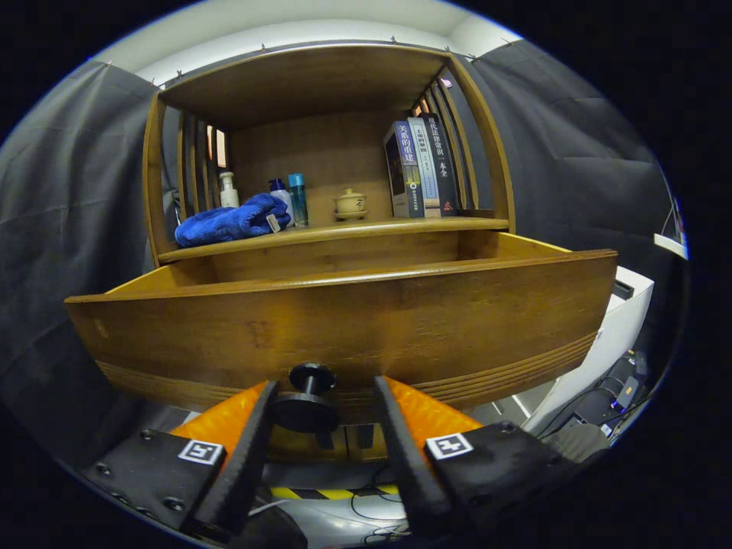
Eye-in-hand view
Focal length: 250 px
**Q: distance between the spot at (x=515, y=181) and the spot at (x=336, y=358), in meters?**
About 1.636 meters.

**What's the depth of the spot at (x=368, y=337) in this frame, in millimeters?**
About 142 millimeters.

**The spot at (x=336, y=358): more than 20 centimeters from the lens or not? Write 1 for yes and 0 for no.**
0

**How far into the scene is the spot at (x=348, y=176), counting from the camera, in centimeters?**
About 64.9 centimeters.

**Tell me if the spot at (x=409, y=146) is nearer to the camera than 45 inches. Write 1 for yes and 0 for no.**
1

